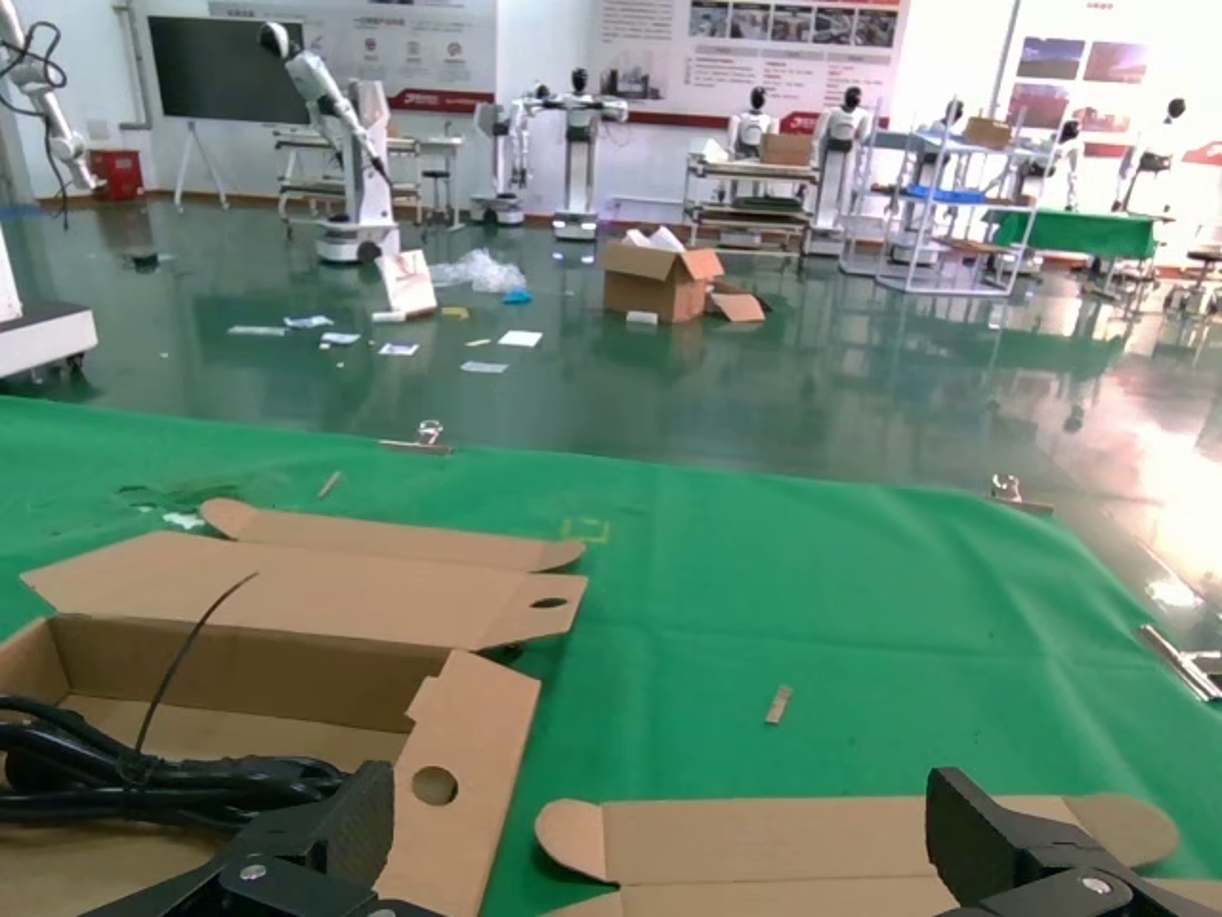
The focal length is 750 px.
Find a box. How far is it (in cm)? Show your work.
Pixel: (655, 281)
Opposite edges: (606, 278), (706, 288)
Apparent size = √((706 − 606)² + (288 − 278)²) = 100 px
Actual size ≈ 56.1 cm
Distance from the camera = focal length × actual size ÷ apparent size = 750 × 56.1 ÷ 100 = 420.8 cm
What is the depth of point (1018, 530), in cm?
66.2
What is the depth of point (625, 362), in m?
3.456
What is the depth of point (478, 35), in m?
5.248
